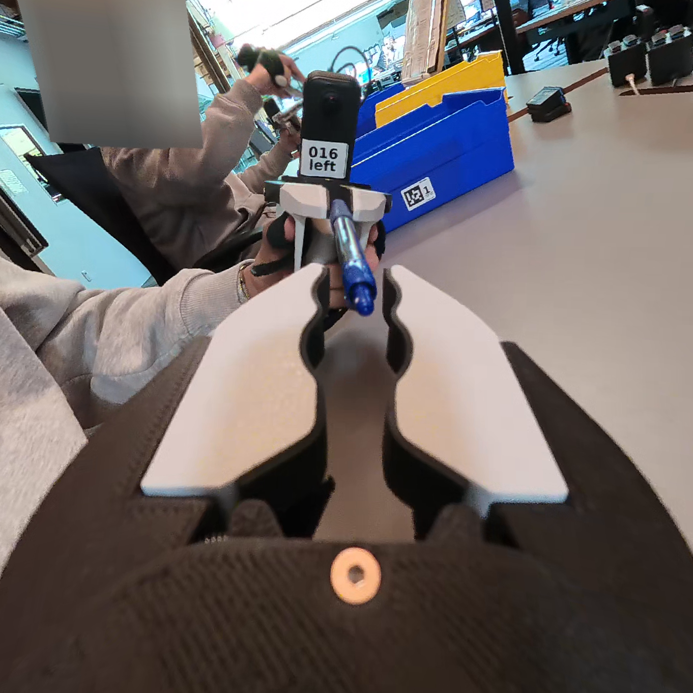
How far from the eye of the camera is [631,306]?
0.249 meters

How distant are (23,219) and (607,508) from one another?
815 millimetres

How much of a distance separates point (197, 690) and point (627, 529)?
0.193 ft

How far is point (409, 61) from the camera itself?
1199 millimetres

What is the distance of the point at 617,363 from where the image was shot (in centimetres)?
22.5

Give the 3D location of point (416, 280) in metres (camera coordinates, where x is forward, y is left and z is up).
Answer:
(0.116, -0.020, 0.020)

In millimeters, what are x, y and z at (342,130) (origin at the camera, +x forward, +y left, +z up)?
(312, 3, 178)

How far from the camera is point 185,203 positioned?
0.997 metres

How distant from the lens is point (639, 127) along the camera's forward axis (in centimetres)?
43.8

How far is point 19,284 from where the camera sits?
14.96 inches

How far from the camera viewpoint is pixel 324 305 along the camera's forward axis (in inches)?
4.89

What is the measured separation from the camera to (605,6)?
1.864 m

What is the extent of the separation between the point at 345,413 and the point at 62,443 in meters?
0.208

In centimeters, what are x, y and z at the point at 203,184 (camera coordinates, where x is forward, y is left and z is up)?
(94.9, 34.3, 39.7)

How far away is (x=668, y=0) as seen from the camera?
158.0 centimetres

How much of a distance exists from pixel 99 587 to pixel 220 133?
0.985m

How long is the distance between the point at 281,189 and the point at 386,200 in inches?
2.87

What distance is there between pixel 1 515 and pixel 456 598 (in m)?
0.320
